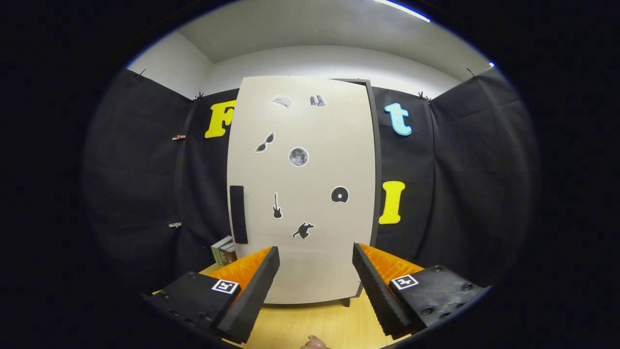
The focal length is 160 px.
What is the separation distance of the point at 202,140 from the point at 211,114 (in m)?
0.215

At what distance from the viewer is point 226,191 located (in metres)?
0.794

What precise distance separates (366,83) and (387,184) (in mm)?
595

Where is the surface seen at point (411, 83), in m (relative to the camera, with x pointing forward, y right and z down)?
(0.757, 0.699, -0.801)

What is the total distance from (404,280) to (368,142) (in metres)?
0.322

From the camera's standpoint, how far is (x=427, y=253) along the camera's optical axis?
2.207ft

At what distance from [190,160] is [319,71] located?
1073 millimetres

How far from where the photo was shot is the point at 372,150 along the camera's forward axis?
0.332 m

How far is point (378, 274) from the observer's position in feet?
0.274

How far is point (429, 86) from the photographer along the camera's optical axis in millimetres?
733

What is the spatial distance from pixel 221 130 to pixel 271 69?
0.618 metres

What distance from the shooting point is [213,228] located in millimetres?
788

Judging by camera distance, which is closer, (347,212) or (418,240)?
(347,212)

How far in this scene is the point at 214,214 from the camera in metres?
0.785

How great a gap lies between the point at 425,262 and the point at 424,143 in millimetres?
824

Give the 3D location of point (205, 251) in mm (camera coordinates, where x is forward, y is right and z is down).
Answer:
(773, -721, 537)

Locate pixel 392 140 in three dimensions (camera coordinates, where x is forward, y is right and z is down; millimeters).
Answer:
(771, 432, -252)

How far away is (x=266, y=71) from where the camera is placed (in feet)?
2.712

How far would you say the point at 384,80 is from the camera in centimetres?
78.3

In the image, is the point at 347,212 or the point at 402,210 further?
the point at 402,210

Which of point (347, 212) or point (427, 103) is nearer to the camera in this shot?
point (347, 212)
